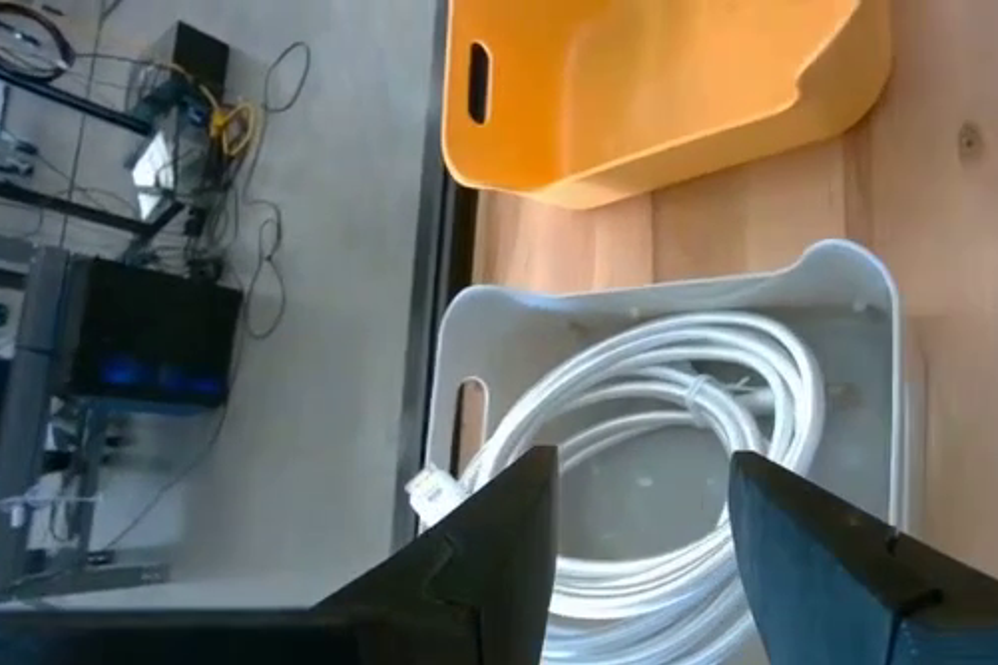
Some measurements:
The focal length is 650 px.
How far ahead of your fingertips is the orange tray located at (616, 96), counting only the way the gripper faces? A rough figure will do. Say it as you would aloud.
Answer:
twenty-nine centimetres
Is the orange tray within 4 centimetres of the gripper's line of approach?
Answer:
no
